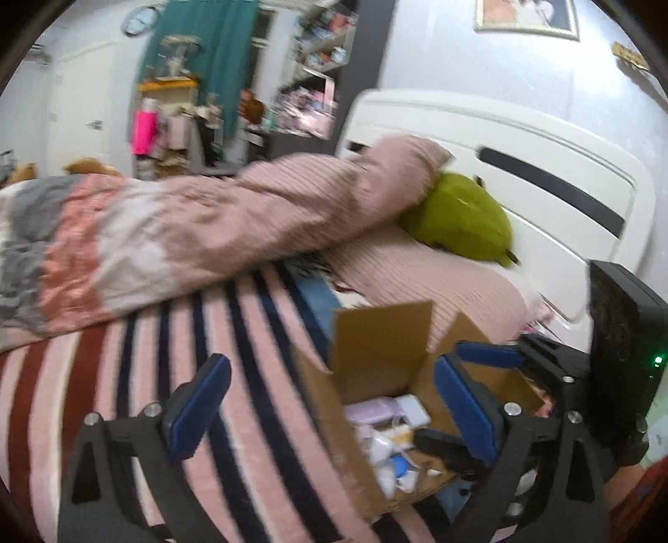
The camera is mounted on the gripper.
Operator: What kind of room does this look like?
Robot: A bedroom
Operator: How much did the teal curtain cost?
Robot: I can't tell the curtain's price from a photo.
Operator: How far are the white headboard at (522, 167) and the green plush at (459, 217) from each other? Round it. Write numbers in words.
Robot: thirty centimetres
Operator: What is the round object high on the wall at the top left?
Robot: A clock
